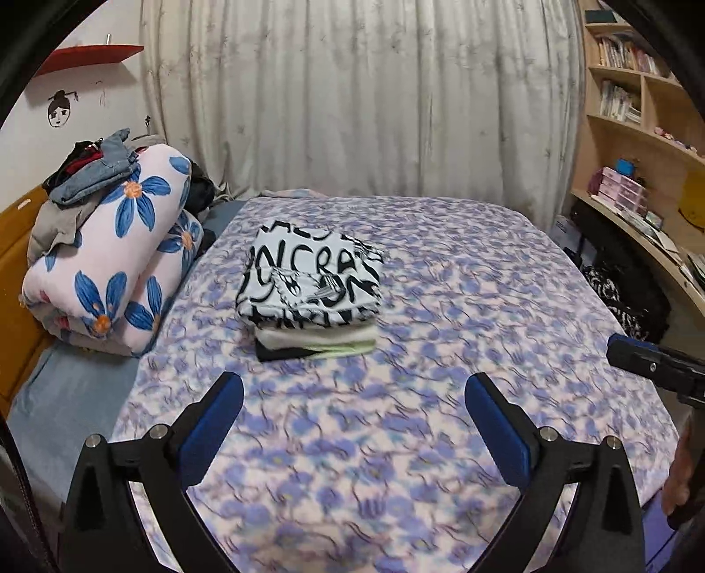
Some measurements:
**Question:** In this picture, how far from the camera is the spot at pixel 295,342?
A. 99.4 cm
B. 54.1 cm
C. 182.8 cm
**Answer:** B. 54.1 cm

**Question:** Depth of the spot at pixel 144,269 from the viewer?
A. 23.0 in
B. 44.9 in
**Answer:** A. 23.0 in

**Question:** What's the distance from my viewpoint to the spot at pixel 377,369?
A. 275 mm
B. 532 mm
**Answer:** B. 532 mm

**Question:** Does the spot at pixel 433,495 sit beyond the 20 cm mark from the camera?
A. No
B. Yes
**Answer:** B. Yes

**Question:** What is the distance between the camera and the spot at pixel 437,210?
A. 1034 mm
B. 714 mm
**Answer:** A. 1034 mm

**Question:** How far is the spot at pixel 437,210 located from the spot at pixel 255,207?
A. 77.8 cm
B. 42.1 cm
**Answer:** A. 77.8 cm

